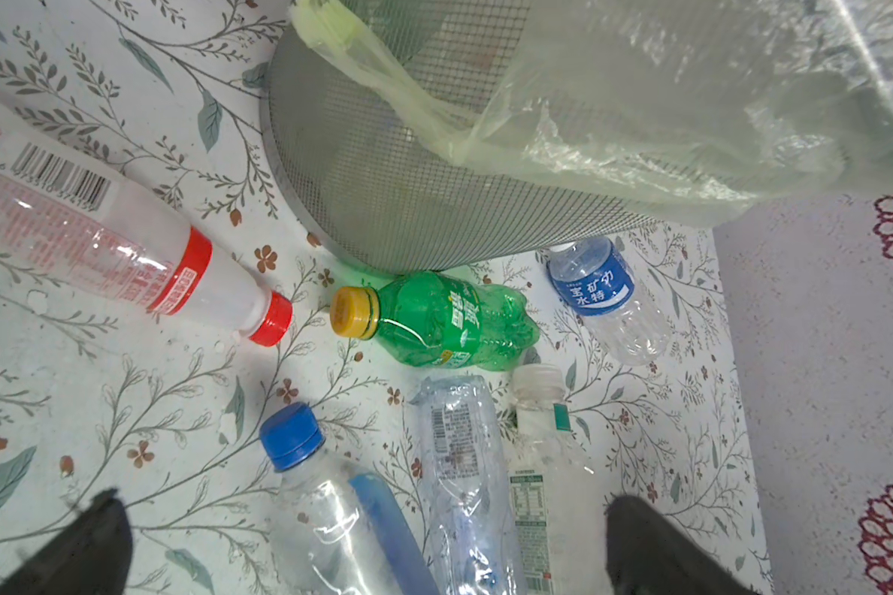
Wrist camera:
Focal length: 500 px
Is the gripper to the left of the yellow cap at [354, 303] in the image?
Answer:
no
Is the tool tip left of the green bottle at [444, 321]?
Answer:
yes
The blue cap at [289, 431] sideways from the fingers: how far? Tell me briefly.
Answer:
48 millimeters to the left or so.
How far must the end effector move forward until its tips are level with the yellow cap at [354, 303]? Tell me briefly.
Answer:
195 millimeters ahead.
Robot, is the blue-capped bottle at [590, 274] under 200 millimeters from your finger tips?
Answer:
no
Along the approach vector, what's the offset from the TCP to the blue cap at [289, 431]? Answer in a sentence.
Answer:
The blue cap at [289, 431] is 129 millimeters ahead.
Quick check: fingertips to the green bottle at [444, 321], along the approach axis, how far? Answer in a sentence.
Answer:
It's 206 millimeters.
